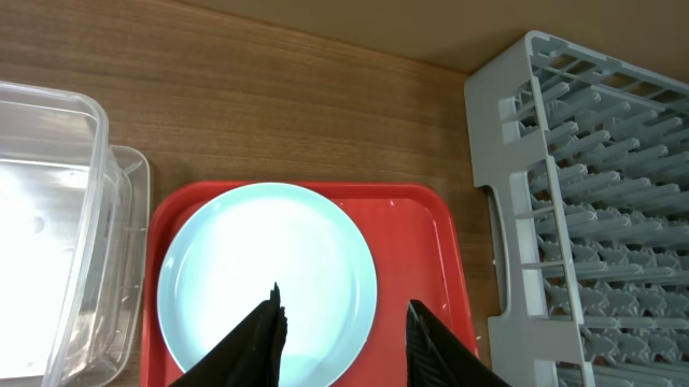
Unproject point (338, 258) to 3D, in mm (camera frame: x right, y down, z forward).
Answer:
(-6, 61, 337)

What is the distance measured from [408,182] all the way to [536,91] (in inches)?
6.53

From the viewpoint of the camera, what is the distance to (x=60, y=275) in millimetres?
264

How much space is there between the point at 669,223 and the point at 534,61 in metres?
0.33

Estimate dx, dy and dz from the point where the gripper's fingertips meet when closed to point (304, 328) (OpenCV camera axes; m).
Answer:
(-0.036, 0.086, 0.217)

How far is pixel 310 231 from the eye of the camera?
336 mm

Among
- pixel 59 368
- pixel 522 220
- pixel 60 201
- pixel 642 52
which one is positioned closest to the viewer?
pixel 59 368

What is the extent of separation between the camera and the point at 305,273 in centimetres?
32.6

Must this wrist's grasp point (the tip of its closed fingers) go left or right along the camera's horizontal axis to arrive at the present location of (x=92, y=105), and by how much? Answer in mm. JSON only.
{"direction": "left", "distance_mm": 154}

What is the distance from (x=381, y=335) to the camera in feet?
1.10

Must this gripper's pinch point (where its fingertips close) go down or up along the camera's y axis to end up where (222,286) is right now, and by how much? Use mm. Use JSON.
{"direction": "down", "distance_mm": 45}

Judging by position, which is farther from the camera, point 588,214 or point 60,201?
point 588,214

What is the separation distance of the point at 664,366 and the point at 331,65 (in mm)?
540

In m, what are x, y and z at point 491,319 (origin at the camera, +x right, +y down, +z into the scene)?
(0.160, 0.137, 0.379)

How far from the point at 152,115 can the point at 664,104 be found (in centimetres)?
70.5

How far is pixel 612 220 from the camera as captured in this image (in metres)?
0.38

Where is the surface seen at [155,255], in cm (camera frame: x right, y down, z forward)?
(-15.5, 5.0, 28.4)

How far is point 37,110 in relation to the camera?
22.1 cm

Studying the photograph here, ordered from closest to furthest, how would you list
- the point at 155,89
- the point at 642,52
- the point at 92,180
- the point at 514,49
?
1. the point at 92,180
2. the point at 155,89
3. the point at 514,49
4. the point at 642,52

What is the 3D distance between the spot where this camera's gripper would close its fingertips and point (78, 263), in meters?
0.17

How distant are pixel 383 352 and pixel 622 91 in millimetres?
509

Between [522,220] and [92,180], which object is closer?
[92,180]

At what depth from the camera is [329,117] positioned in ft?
1.29

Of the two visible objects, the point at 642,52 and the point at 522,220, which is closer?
the point at 522,220

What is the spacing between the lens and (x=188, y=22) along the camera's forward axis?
1.204ft

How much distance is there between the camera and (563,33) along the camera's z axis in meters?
0.42

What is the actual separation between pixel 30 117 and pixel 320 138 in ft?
0.78
